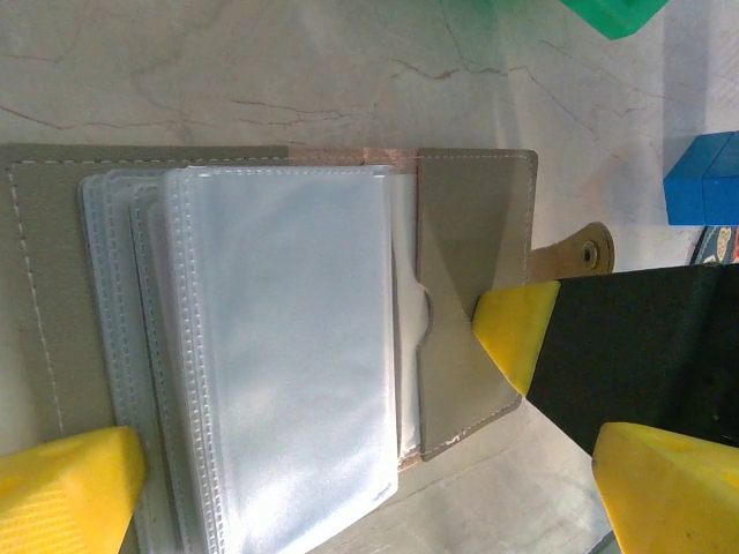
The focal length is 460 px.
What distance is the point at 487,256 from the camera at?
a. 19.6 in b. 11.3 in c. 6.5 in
c. 6.5 in
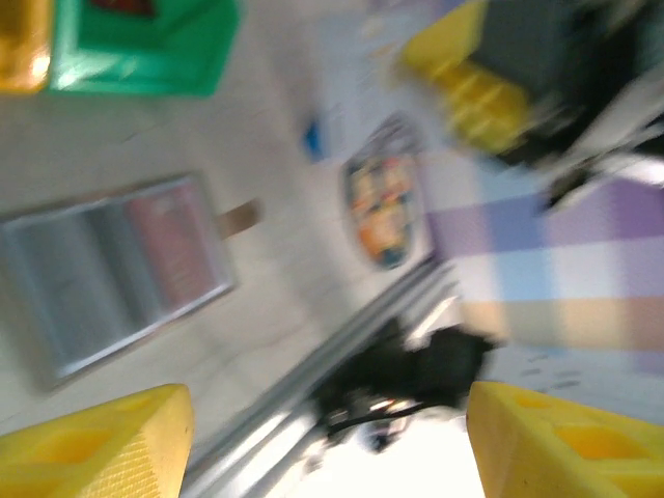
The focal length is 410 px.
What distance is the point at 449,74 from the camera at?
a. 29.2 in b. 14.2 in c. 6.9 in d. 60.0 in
c. 6.9 in
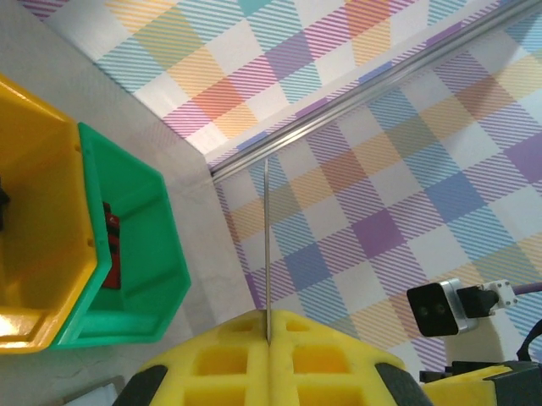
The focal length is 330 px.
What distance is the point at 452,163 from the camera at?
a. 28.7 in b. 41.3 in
a. 28.7 in
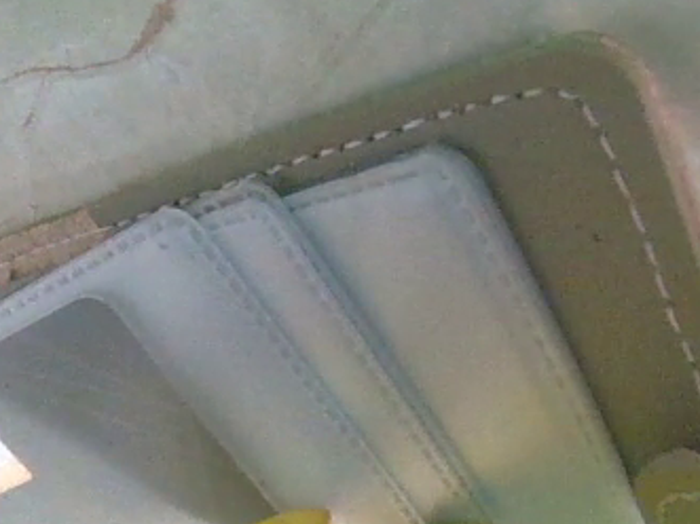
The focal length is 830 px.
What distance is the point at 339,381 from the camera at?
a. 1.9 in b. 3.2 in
b. 3.2 in
